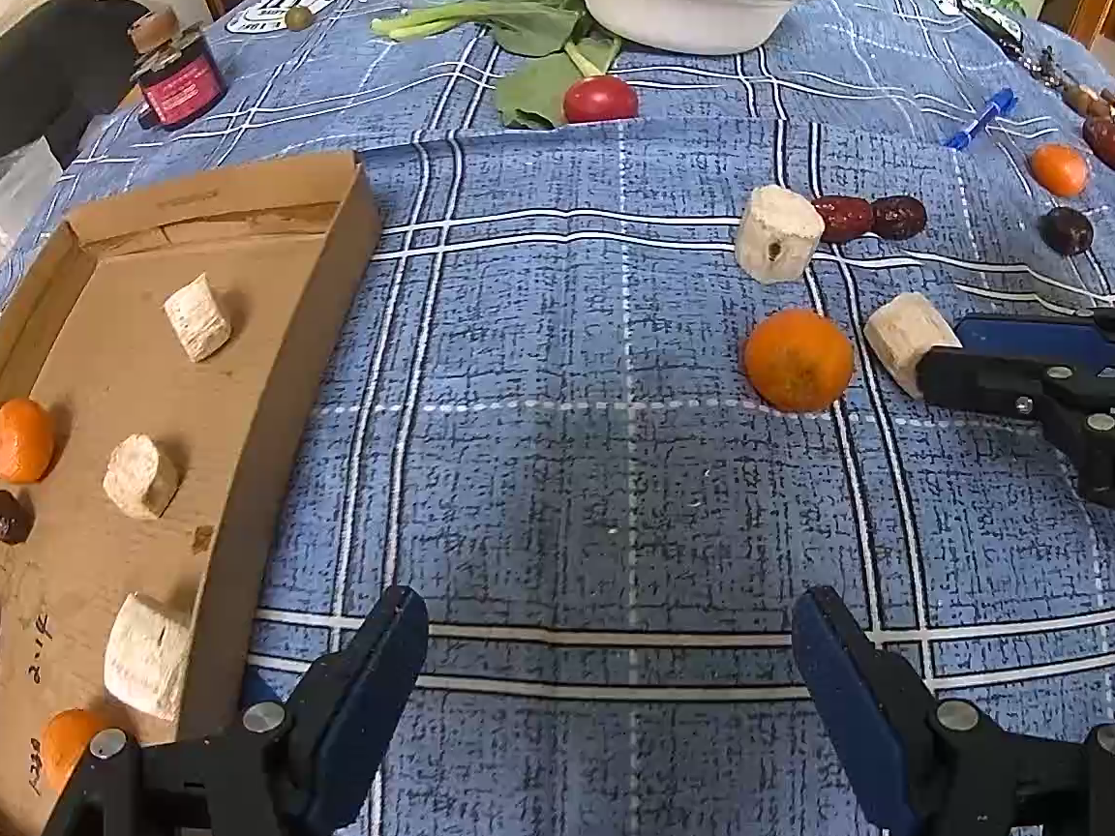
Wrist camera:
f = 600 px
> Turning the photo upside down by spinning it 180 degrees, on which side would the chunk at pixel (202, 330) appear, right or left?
right
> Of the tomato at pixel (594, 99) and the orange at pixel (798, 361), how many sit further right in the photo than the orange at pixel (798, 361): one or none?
none
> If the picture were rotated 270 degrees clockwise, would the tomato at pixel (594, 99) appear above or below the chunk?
above
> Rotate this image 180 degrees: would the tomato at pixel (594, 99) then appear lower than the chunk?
yes
